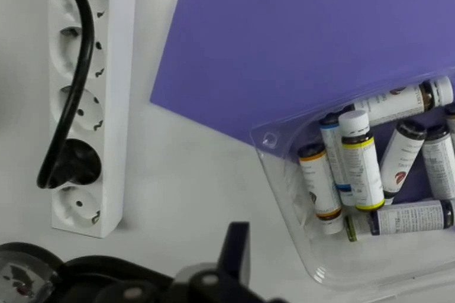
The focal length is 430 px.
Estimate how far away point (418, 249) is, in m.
0.40
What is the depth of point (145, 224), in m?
0.41
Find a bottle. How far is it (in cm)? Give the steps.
Location: (362, 171)
Opposite edges: (350, 111), (370, 210)
Span in the image = √((370 - 350)² + (210 - 111)²) = 101 px
Actual span ≈ 7.9 cm
Depth = focal length × actual span / span in the image = 430 × 7.9 / 101 = 33.6 cm
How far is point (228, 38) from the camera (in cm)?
33.9
